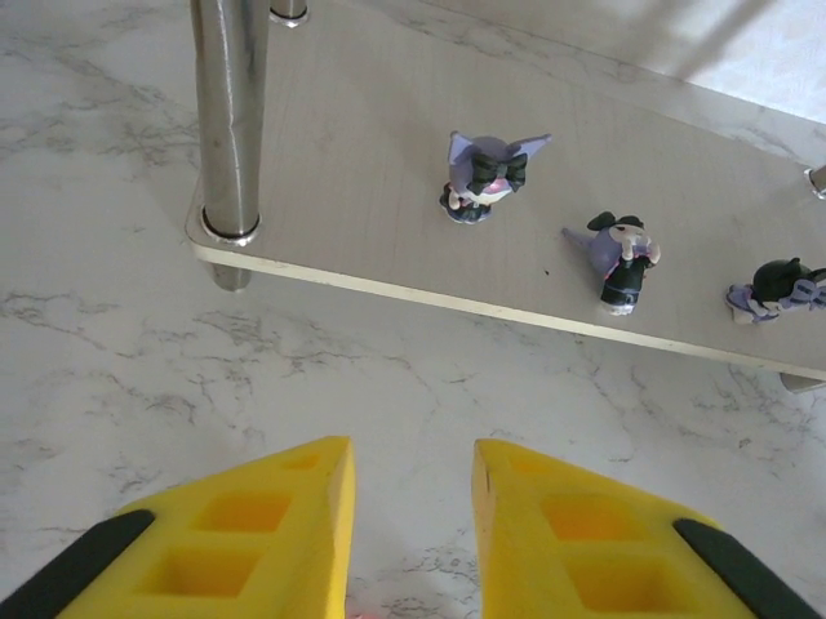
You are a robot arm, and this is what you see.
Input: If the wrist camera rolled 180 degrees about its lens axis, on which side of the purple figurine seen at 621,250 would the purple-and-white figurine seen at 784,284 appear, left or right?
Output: left
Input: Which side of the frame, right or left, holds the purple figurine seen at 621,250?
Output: right
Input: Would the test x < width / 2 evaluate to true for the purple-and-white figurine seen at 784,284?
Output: no
